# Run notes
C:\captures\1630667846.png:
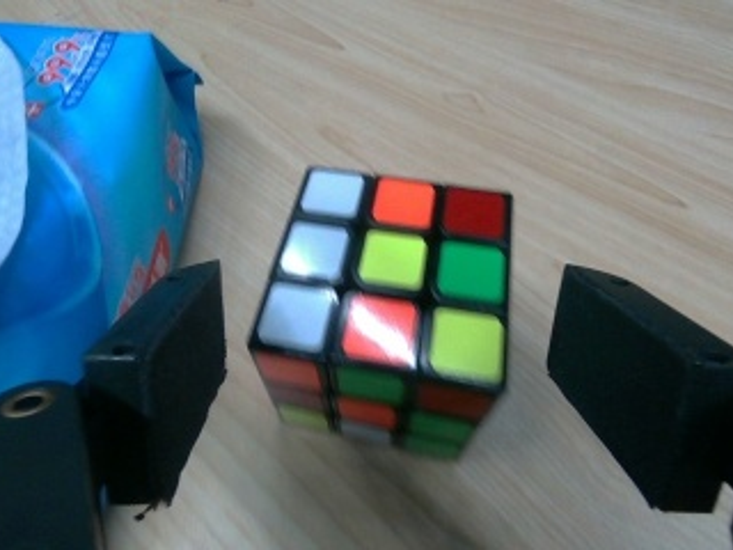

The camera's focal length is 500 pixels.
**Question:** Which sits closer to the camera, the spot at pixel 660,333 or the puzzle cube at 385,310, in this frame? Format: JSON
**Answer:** {"estimate": "spot at pixel 660,333"}

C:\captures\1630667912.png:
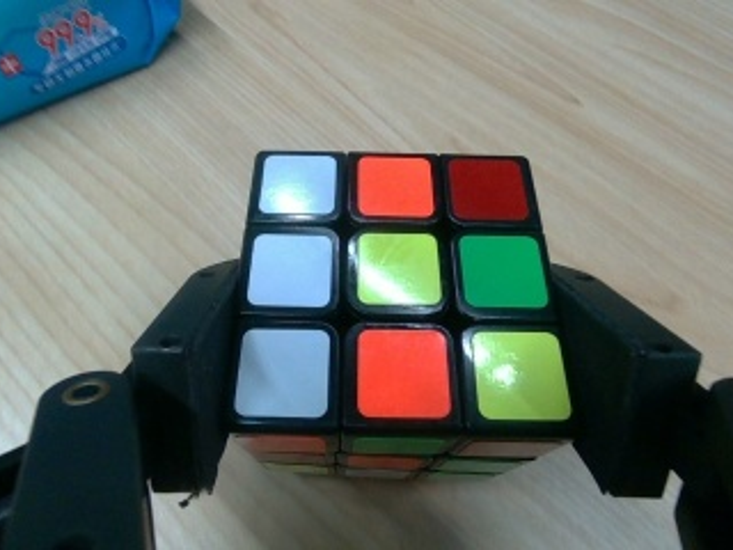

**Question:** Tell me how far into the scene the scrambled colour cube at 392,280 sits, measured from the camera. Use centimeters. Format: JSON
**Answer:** {"estimate_cm": 7.7}

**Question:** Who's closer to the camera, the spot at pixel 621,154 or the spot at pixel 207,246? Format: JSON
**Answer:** {"estimate": "spot at pixel 207,246"}

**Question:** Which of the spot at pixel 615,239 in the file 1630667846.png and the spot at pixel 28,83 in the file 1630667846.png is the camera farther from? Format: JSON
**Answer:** {"estimate": "spot at pixel 615,239 in the file 1630667846.png"}

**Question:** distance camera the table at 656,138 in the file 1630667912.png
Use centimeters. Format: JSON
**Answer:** {"estimate_cm": 21.0}

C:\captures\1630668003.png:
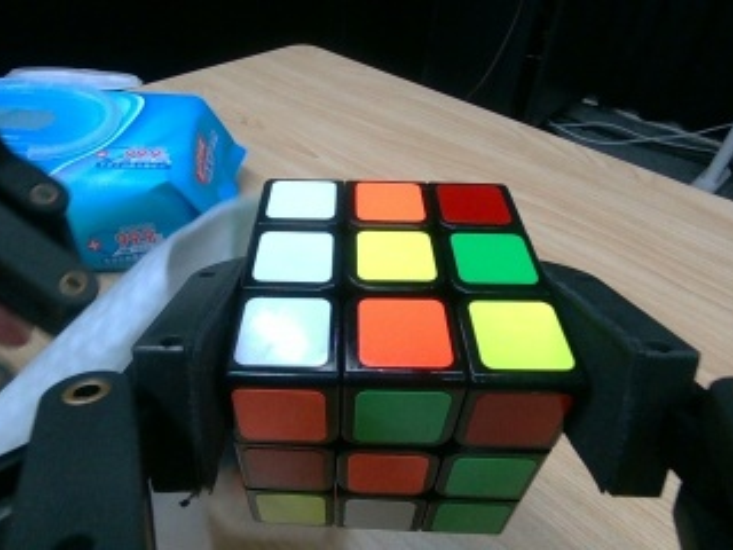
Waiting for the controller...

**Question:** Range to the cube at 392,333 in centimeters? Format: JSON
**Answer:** {"estimate_cm": 7.3}

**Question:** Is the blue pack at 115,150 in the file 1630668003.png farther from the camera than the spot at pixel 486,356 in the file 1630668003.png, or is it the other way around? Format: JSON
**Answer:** {"estimate": "blue pack at 115,150 in the file 1630668003.png"}

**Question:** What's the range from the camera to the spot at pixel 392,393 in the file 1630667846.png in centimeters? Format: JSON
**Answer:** {"estimate_cm": 11.3}

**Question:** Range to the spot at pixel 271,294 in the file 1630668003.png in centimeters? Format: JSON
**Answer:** {"estimate_cm": 7.6}

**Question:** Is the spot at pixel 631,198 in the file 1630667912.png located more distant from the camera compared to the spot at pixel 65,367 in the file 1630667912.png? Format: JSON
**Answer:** {"estimate": true}

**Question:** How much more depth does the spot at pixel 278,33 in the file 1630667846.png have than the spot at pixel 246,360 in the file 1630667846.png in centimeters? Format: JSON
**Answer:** {"estimate_cm": 10.8}

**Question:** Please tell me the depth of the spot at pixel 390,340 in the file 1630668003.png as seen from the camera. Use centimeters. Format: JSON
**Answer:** {"estimate_cm": 7.2}

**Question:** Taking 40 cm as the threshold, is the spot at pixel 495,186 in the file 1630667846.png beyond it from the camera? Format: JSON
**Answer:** {"estimate": false}

